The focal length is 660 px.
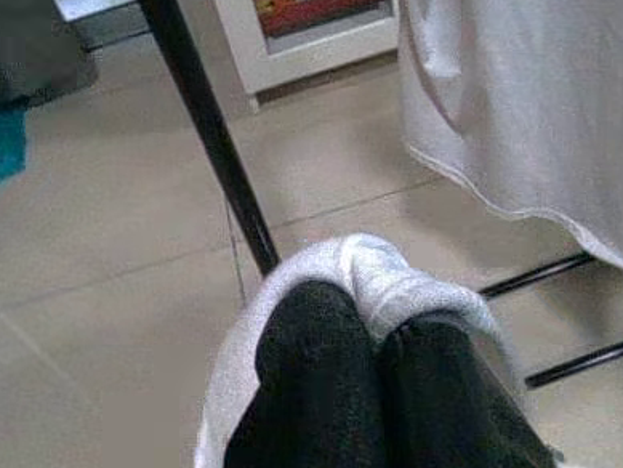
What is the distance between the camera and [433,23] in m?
0.558

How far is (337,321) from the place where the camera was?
0.255ft

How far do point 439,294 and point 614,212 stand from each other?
0.533 m

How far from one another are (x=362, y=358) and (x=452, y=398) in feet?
0.038

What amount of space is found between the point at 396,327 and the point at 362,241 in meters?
0.025

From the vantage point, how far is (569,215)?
60.5 cm

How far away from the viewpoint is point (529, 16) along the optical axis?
49.6cm

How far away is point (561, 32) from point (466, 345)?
0.474 meters

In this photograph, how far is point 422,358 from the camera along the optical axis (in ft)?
0.234

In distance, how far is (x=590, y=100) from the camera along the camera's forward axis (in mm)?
506

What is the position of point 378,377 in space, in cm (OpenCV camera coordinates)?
(0.8, 1.6, 7.3)

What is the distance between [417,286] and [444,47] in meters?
0.521

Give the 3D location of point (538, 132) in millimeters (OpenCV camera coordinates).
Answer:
(197, -88, 564)

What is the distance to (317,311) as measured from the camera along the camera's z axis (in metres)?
0.080

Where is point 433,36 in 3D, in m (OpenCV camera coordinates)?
(0.105, -0.171, 0.568)

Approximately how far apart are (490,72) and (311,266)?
492 millimetres

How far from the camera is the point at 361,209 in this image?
108.6 centimetres

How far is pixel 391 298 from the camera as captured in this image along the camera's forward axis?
0.273ft
